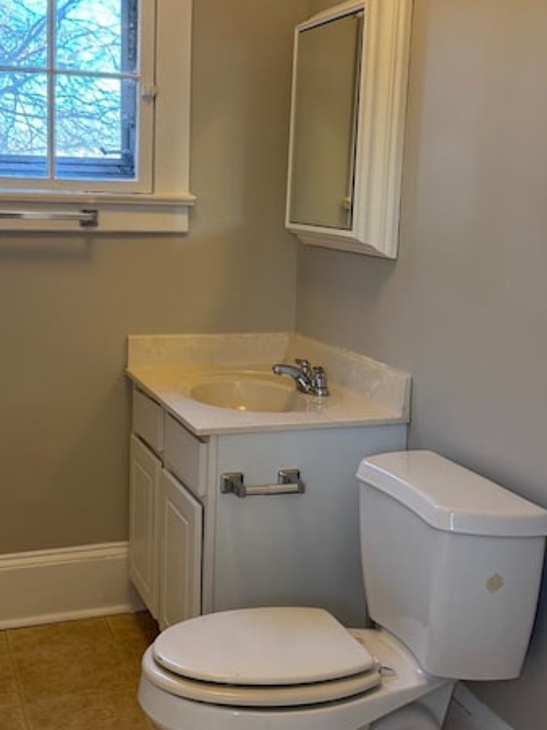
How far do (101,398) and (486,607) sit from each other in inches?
54.4

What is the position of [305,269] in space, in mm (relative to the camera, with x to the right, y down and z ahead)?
(97, -301, 2867)

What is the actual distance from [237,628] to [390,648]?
322 millimetres

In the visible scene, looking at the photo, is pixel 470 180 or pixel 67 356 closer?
pixel 470 180

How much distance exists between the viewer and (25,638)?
8.89ft

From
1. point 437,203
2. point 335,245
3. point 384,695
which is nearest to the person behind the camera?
point 384,695

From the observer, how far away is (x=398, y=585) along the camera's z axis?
192cm

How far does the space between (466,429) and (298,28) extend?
1311mm

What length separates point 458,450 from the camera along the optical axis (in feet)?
6.92

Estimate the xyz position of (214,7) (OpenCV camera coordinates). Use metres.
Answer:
(-0.18, -1.07, 2.67)

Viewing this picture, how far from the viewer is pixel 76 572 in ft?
9.26

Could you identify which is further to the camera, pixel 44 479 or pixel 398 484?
pixel 44 479

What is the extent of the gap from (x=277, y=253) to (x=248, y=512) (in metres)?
0.99

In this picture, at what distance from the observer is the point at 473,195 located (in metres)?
2.00

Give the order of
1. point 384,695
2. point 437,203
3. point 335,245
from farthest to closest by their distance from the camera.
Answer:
point 335,245 > point 437,203 > point 384,695

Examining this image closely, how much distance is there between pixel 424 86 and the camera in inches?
84.4

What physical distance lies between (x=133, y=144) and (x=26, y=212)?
1.25 feet

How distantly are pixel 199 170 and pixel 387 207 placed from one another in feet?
2.38

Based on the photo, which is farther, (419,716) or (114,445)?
(114,445)

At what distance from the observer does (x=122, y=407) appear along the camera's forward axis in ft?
9.17

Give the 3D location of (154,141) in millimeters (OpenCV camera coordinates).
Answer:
(-353, -662, 2663)

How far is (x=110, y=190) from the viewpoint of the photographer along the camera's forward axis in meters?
2.64

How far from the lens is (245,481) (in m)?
2.18
